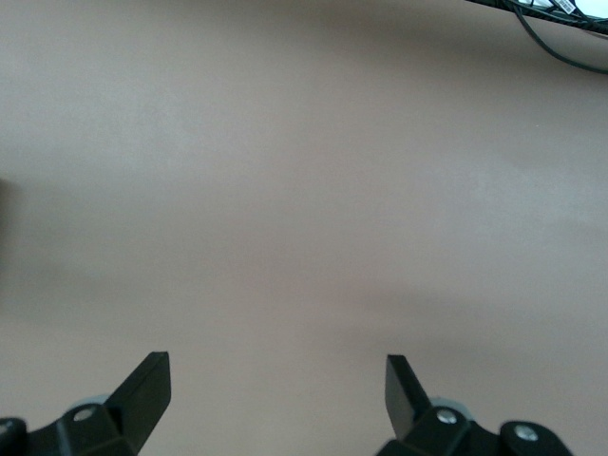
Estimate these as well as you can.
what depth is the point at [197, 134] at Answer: approximately 556 mm
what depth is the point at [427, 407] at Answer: approximately 114 mm
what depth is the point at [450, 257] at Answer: approximately 583 mm
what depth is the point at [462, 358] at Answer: approximately 598 mm
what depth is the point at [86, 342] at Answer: approximately 578 mm
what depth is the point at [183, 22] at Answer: approximately 541 mm
